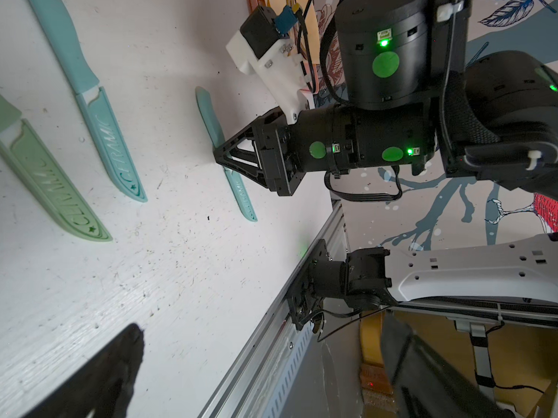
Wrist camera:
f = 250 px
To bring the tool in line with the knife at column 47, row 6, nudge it left.
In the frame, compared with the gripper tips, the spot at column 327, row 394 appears lower.
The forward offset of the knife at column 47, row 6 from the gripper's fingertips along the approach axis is 0.13 m.
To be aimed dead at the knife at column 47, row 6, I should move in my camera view up.
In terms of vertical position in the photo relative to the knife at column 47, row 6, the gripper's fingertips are further down.
